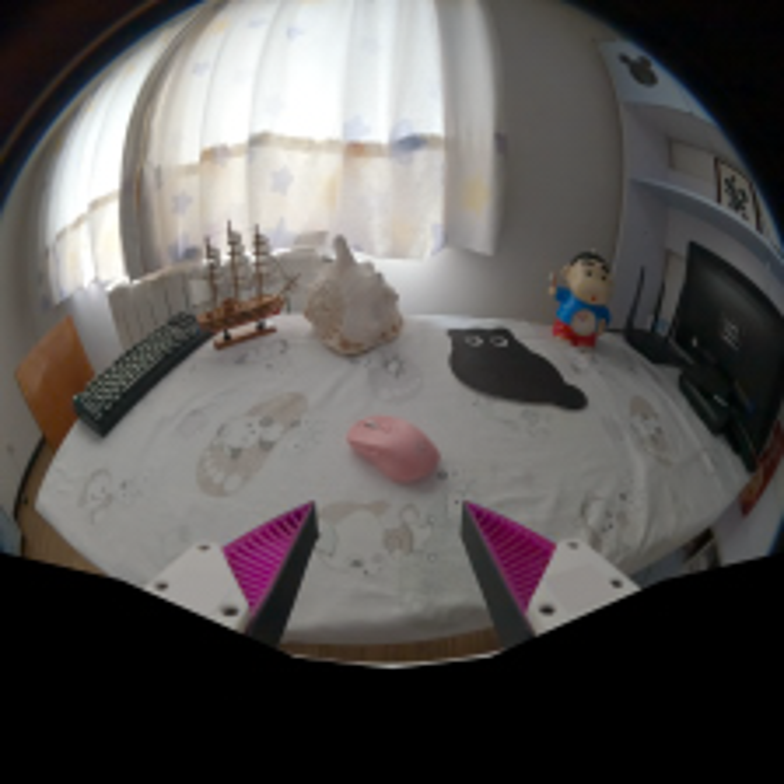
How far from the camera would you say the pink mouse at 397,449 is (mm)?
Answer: ~319 mm.
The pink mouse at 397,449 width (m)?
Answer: ~0.061 m.
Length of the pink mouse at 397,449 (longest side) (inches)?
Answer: ~3.8 in.
